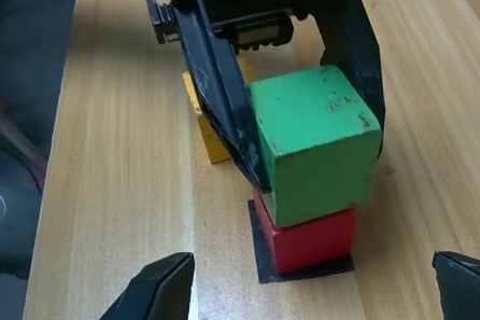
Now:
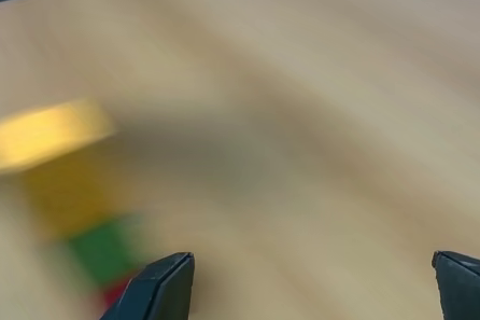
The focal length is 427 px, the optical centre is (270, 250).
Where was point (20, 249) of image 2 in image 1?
[192, 143]
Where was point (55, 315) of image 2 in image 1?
[215, 230]
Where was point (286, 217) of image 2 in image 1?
out of view
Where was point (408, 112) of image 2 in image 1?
out of view
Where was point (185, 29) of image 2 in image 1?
out of view
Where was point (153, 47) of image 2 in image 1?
out of view
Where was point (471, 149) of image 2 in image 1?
out of view
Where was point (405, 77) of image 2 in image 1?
out of view
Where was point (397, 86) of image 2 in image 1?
out of view
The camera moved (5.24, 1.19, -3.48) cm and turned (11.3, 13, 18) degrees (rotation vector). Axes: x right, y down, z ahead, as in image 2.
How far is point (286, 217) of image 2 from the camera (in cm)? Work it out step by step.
Match in image 1: out of view, so can't triangulate
Depth ≈ 29.1 cm
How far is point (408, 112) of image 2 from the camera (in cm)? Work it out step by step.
Match in image 1: out of view, so can't triangulate
Depth ≈ 36.4 cm
